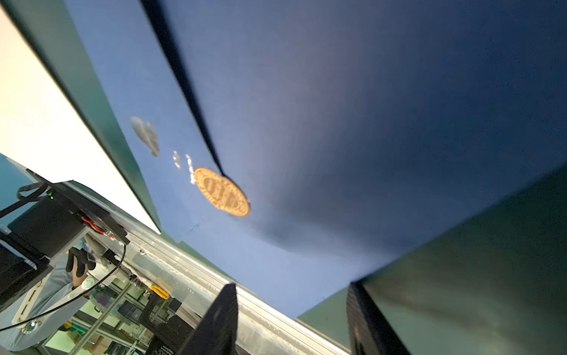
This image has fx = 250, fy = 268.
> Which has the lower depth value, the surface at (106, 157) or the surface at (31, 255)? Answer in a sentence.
Of the two, the surface at (106, 157) and the surface at (31, 255), the one nearest the camera is the surface at (106, 157).
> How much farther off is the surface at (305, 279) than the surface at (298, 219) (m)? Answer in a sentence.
The surface at (305, 279) is more remote from the camera than the surface at (298, 219) by 0.035 metres.
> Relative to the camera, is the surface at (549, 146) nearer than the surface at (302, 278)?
yes
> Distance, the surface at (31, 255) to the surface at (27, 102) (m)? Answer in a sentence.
Measured point to point, the surface at (31, 255) and the surface at (27, 102) are 0.274 metres apart.
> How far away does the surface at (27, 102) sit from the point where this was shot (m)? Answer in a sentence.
The z-distance from the camera to the surface at (27, 102) is 0.148 metres.
